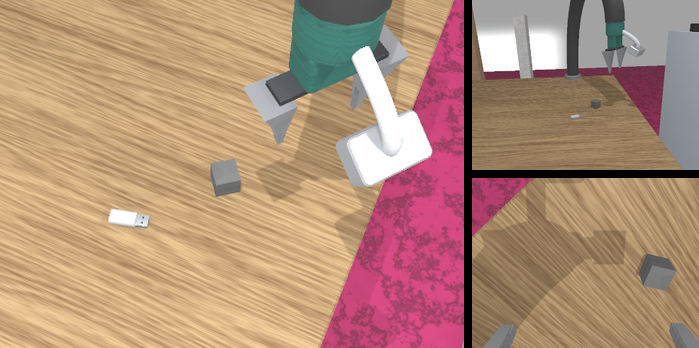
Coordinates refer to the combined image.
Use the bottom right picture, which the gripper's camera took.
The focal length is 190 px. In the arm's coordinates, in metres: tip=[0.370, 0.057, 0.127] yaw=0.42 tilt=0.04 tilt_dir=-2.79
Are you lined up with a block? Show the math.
Block: pixel (657, 272)
Going straight down, the gripper lands at: (596, 229)
Error right in the image ≈ 0.059 m
Error up in the image ≈ -0.035 m
Image right, in the arm's axes = (cos(yaw), sin(yaw)) = (cos(0.42), sin(0.42)) = (0.913, 0.408)
Image up, in the arm's axes = (-sin(yaw), cos(yaw)) = (-0.408, 0.913)
Move = error right * image right + error up * image up = 0.059 * (0.913, 0.408) + (-0.035) * (-0.408, 0.913) = (0.068, -0.008) m
Target = tip + move = (0.370, 0.057) + (0.068, -0.008) = (0.438, 0.049) m
Distance to move = sqrt(0.068^2 + (-0.008)^2) = 0.068 m
Lined up (within 0.02 m)? 0.068 >= 0.02, so no
